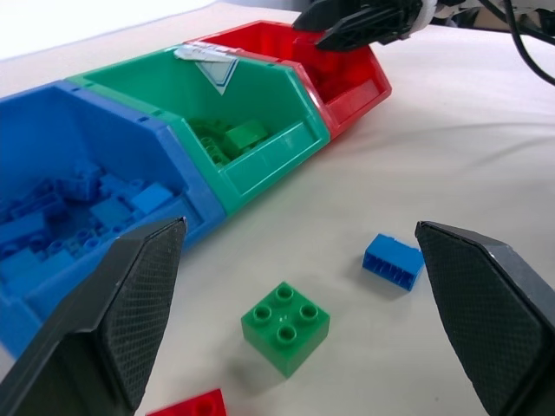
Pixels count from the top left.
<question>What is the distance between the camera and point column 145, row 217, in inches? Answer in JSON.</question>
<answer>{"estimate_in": 7.5}</answer>
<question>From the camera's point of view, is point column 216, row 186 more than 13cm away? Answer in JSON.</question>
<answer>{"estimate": true}</answer>
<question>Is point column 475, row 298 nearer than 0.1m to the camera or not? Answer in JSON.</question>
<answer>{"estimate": true}</answer>
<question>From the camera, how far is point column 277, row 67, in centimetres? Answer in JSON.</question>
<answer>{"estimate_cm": 27.9}</answer>
